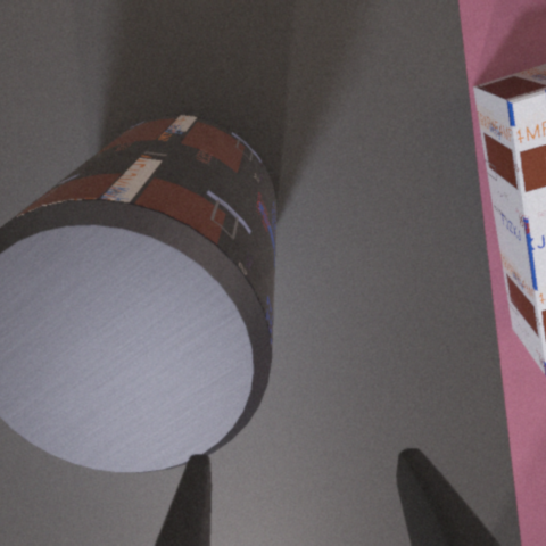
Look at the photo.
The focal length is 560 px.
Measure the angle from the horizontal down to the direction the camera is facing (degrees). 65 degrees.
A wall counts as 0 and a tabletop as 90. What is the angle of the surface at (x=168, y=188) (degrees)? 0 degrees.
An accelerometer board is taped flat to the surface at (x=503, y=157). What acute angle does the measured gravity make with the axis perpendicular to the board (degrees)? 90 degrees.
